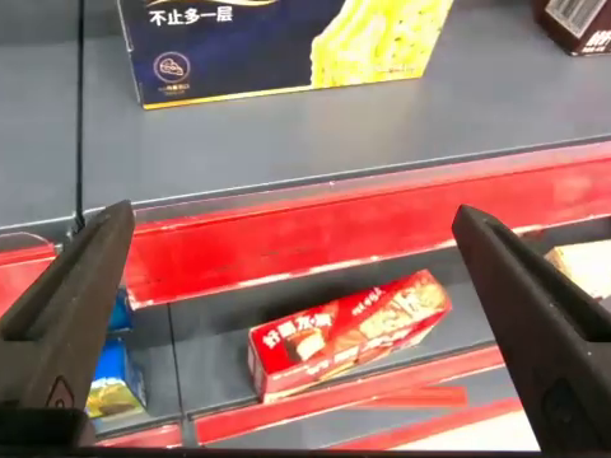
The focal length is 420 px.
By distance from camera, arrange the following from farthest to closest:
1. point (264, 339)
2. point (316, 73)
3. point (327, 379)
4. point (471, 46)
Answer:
point (327, 379) → point (264, 339) → point (471, 46) → point (316, 73)

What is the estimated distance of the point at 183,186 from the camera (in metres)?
0.189

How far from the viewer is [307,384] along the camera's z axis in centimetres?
54.1

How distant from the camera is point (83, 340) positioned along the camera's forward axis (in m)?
0.083

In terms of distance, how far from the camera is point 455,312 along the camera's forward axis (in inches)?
25.66

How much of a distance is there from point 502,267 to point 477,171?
0.133 meters

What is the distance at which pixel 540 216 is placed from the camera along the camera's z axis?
0.828 ft

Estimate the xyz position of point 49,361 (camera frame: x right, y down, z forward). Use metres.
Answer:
(-0.045, 0.023, 0.068)

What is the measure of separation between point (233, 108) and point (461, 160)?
4.85 inches

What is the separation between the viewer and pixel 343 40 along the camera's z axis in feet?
0.721

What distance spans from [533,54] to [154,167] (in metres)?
0.255

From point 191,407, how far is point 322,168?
440 millimetres

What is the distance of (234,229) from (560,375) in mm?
137

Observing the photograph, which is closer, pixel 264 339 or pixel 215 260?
pixel 215 260

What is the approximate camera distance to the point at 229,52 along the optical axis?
20.4cm

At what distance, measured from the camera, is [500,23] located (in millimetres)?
302

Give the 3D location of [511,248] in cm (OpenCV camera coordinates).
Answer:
(5.1, 0.5, 10.8)

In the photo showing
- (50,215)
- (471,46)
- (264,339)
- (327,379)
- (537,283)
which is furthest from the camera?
(327,379)

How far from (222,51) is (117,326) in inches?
17.87

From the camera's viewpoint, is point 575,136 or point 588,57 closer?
point 575,136

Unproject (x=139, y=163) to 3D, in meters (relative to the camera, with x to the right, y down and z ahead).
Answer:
(-0.081, -0.032, 0.194)

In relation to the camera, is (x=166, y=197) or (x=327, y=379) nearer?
(x=166, y=197)

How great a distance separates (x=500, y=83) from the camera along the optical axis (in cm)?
26.3
